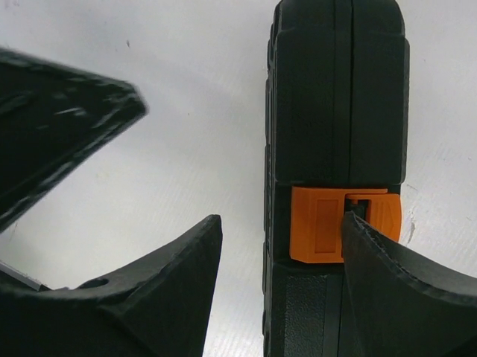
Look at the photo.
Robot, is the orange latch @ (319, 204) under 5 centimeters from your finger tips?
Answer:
yes
